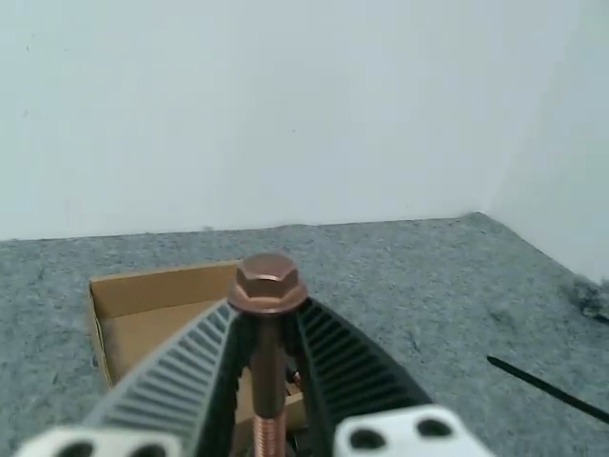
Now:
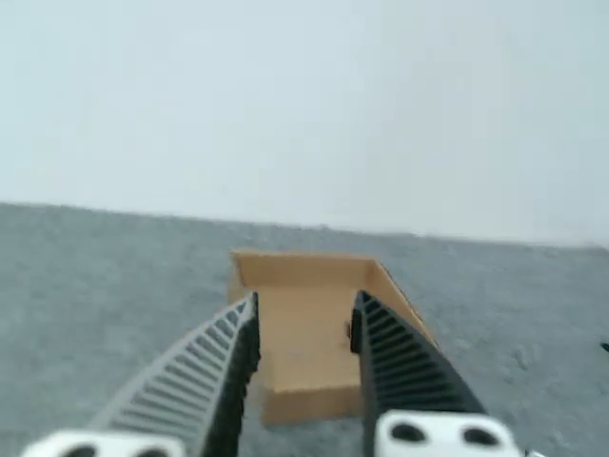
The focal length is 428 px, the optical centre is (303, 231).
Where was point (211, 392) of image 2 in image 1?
on the gripper
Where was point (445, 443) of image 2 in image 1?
on the gripper
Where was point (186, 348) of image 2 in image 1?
on the gripper
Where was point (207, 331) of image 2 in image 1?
on the gripper
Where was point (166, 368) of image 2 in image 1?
on the gripper
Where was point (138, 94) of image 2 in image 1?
out of view
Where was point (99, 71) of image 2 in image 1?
out of view
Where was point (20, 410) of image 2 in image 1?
out of view
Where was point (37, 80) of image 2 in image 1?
out of view
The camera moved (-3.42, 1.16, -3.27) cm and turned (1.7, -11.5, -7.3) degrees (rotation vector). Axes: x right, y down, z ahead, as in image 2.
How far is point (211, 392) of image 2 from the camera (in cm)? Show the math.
Match in image 1: it moves with the camera, so can't triangulate
Depth by eye ≈ 8.4 cm
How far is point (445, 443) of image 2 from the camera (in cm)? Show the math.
Match in image 1: it moves with the camera, so can't triangulate
Depth by eye ≈ 7.4 cm
